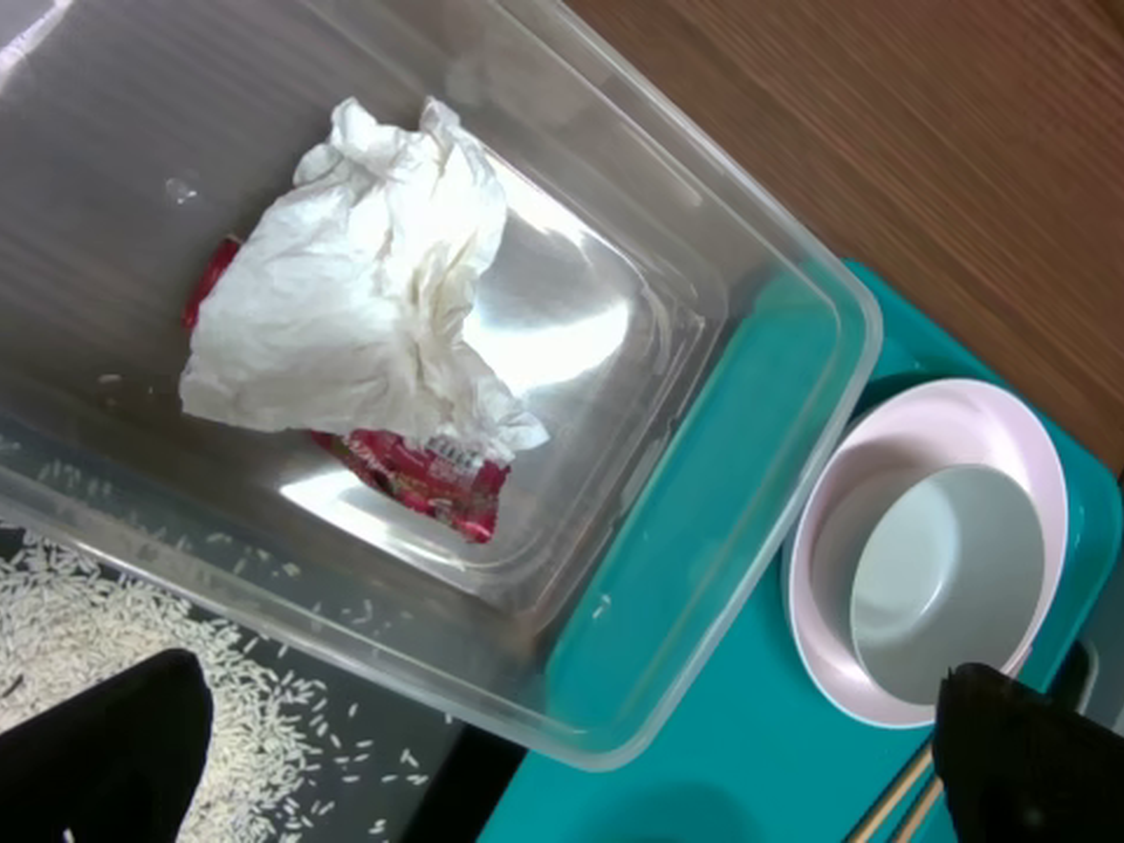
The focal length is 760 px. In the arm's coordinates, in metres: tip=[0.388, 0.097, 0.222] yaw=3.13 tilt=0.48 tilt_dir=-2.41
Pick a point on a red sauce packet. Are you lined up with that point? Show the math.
Red sauce packet: at (436, 478)
Where the gripper would land: (382, 448)
Offset right in the picture ≈ 0.019 m
Offset up in the picture ≈ -0.013 m
Picture right, in the arm's axes = (cos(yaw), sin(yaw)) = (cos(3.13), sin(3.13)) = (-1.000, 0.012)
Picture up, in the arm's axes = (-sin(yaw), cos(yaw)) = (-0.012, -1.000)
Move = offset right × picture right + offset up × picture up = 0.019 × (-1.000, 0.012) + (-0.013) × (-0.012, -1.000) = (-0.019, 0.013) m
Goal = tip + move = (0.388, 0.097) + (-0.019, 0.013) = (0.369, 0.110) m
Length of the move = √((-0.019)² + 0.013²) = 0.023 m
Lined up (within 0.02 m)? 0.023 ≥ 0.02, so no
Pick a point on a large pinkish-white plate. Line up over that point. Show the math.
Large pinkish-white plate: at (956, 422)
Where the gripper would land: (382, 448)
Offset right in the picture ≈ 0.296 m
Offset up in the picture ≈ -0.006 m (measured in the arm's xy plane; from this camera angle, the point appears above the landing spot)
Picture right, in the arm's axes = (cos(yaw), sin(yaw)) = (cos(3.13), sin(3.13)) = (-1.000, 0.012)
Picture up, in the arm's axes = (-sin(yaw), cos(yaw)) = (-0.012, -1.000)
Move = offset right × picture right + offset up × picture up = 0.296 × (-1.000, 0.012) + (-0.006) × (-0.012, -1.000) = (-0.296, 0.010) m
Goal = tip + move = (0.388, 0.097) + (-0.296, 0.010) = (0.092, 0.107) m
Length of the move = √((-0.296)² + 0.010²) = 0.296 m
Lined up before the move (within 0.02 m)? 0.296 ≥ 0.02, so no
